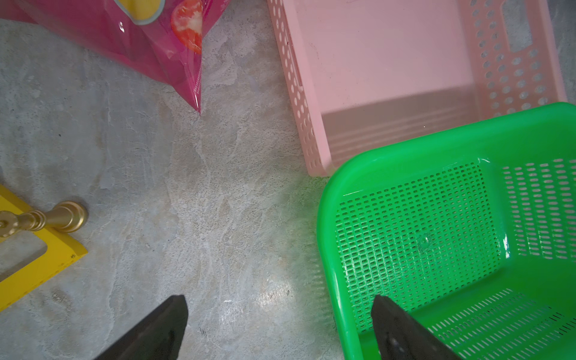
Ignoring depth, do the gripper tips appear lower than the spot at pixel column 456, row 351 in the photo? no
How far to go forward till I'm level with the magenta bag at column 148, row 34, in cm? 12
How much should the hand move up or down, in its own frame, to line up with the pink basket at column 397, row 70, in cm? up by 10
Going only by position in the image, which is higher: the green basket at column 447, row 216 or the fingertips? the green basket at column 447, row 216
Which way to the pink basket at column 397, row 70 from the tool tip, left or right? right
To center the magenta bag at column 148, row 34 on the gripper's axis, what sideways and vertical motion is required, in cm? left by 10 / up by 12
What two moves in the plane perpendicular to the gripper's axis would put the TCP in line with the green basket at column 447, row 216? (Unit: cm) right by 25 / down by 8
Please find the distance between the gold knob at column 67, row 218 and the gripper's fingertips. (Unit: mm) 233
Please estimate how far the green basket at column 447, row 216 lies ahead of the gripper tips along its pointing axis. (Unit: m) 0.18
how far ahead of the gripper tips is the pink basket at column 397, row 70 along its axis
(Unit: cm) 27
